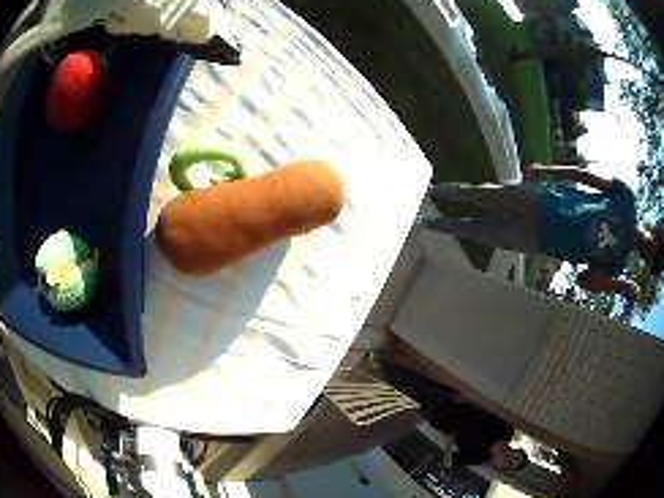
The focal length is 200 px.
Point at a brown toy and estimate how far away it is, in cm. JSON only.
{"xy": [213, 227], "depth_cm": 15.5}
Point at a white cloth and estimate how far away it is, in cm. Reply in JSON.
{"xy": [246, 341], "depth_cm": 26.7}
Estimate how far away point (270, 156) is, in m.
0.246
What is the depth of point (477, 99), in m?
1.931
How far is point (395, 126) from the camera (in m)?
0.346
